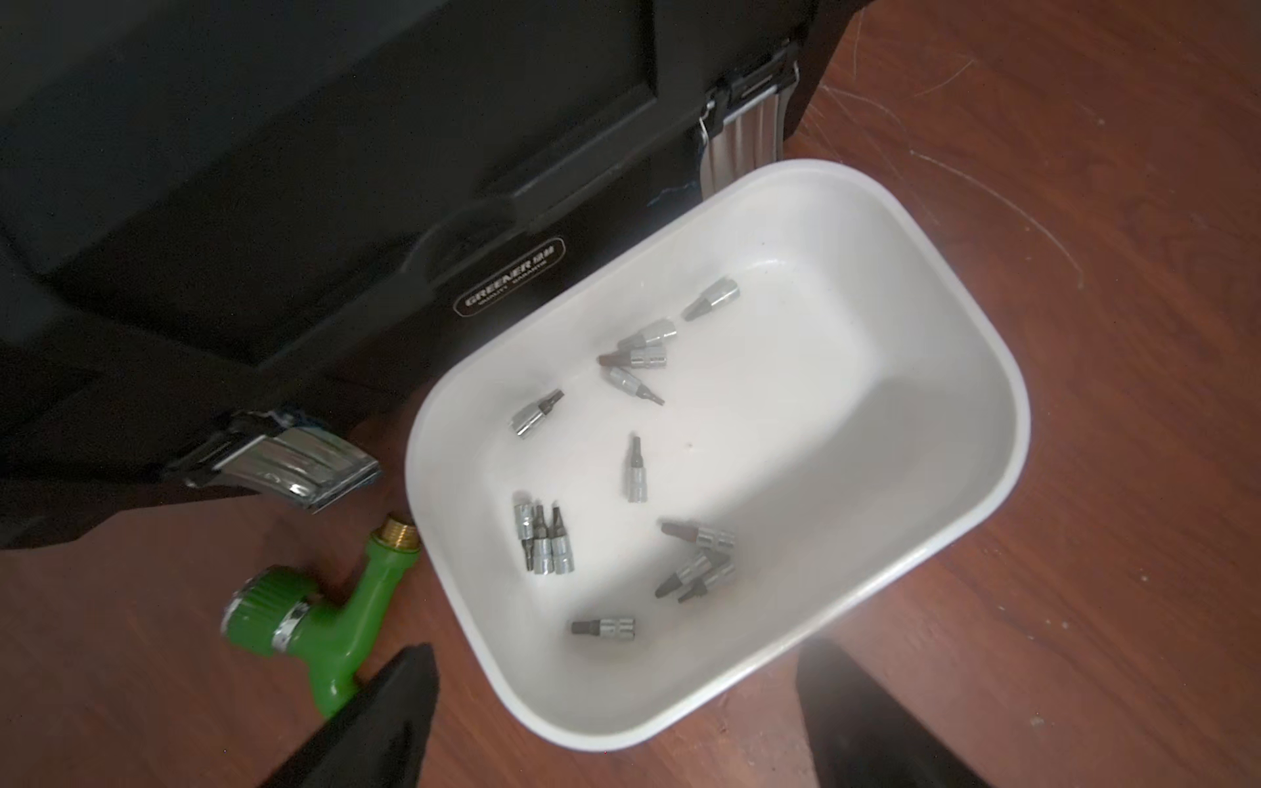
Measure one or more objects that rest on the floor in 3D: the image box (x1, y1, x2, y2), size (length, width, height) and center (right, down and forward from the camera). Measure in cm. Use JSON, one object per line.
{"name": "white plastic tub", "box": [407, 161, 1030, 750], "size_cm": [25.1, 16.9, 6.6], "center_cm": [3.3, 2.1, 21.9]}

